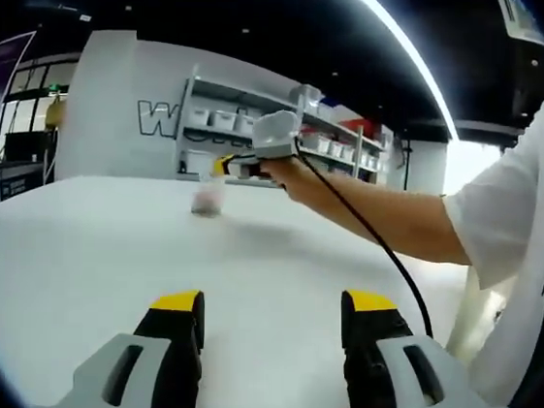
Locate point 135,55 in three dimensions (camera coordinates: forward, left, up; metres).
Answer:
(1.744, 1.829, 1.982)

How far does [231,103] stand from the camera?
2779 millimetres

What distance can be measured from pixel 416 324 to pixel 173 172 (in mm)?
2458

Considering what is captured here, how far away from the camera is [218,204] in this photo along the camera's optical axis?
1.446 feet

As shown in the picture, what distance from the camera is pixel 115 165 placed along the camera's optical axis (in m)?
2.026

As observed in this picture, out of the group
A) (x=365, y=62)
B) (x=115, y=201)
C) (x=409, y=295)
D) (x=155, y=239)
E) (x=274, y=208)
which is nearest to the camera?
(x=409, y=295)

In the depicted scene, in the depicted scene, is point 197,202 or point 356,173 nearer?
point 197,202

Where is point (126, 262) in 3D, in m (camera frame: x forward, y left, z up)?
(0.176, 0.157, -0.063)

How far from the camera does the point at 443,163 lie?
3.553m

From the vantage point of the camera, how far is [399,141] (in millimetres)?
4511

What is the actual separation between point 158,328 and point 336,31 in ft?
10.782

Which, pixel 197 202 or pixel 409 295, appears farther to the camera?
pixel 197 202

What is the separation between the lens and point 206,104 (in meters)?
2.548

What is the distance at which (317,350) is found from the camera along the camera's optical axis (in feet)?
0.371

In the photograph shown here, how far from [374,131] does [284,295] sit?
5.198m

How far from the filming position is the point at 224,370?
88 mm

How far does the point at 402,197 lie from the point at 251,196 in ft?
2.164

